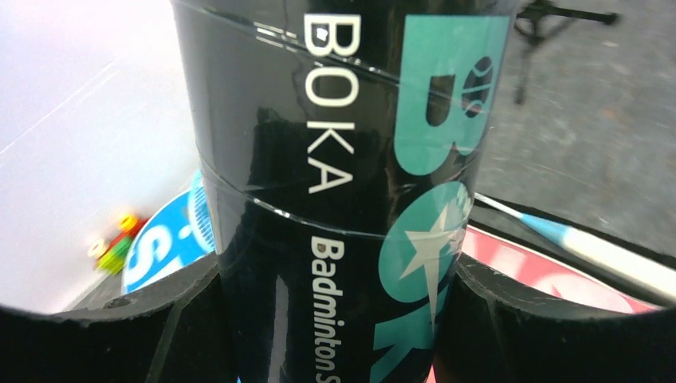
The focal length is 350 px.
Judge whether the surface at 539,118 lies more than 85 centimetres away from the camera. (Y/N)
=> N
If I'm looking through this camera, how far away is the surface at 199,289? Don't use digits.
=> eight centimetres
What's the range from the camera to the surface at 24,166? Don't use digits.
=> forty-nine centimetres
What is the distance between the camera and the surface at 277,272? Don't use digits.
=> seven centimetres
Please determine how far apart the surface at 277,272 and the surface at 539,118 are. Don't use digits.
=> forty-eight centimetres
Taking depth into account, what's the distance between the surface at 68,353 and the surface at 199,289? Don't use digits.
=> four centimetres
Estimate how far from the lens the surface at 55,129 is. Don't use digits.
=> forty-nine centimetres
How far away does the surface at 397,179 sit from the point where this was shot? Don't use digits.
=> six centimetres
